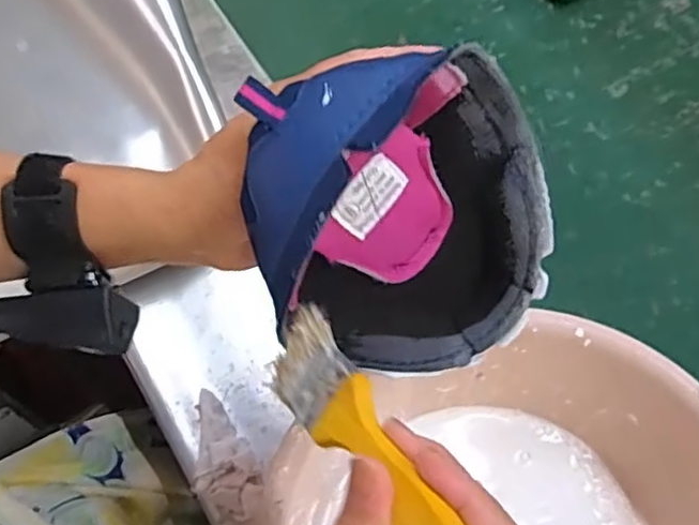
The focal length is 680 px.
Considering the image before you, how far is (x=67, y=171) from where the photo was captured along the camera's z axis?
343 mm

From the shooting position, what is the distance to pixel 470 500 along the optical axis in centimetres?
21.7

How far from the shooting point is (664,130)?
725mm

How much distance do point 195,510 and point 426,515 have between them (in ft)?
1.285

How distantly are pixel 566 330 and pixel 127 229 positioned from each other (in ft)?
0.901

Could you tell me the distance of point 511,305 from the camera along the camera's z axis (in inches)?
13.63

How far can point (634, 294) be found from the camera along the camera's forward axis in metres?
0.631

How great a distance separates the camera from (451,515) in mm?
214

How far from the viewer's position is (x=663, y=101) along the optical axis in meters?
0.746

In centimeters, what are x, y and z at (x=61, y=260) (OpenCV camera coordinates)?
(-14.5, 0.1, 34.6)

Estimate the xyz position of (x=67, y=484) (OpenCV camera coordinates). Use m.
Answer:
(-0.215, 0.171, 0.496)

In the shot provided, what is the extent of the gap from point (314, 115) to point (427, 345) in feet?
0.413

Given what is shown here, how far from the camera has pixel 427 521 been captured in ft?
0.704

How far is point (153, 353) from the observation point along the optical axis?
539 mm

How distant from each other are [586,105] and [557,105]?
29mm

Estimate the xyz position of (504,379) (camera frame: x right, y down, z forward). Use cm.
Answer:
(11.1, 8.6, 48.3)

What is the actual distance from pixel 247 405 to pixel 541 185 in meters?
0.301
